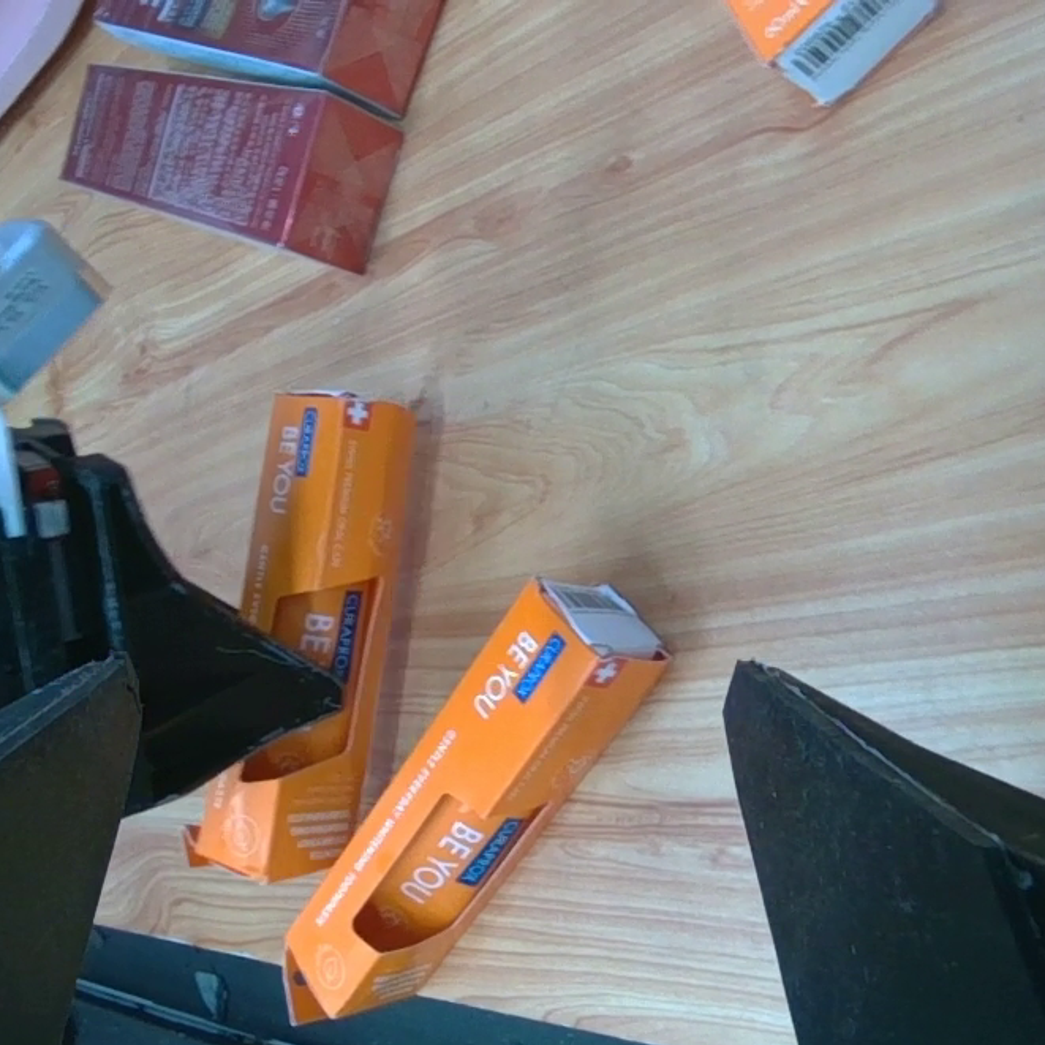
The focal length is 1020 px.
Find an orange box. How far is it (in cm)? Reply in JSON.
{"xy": [573, 661], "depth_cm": 27.0}
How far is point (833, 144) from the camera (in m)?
0.27
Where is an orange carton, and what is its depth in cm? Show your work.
Position in the image: (271, 835)
Edges: (259, 880), (360, 399)
Size in pixels = √((360 − 259)² + (880 − 399)²) = 491 px
Real size ≈ 16.2 cm
Depth = focal length × real size / size in pixels = 1020 × 16.2 / 491 = 33.7 cm
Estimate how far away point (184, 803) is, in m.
0.46
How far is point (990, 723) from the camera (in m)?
0.23
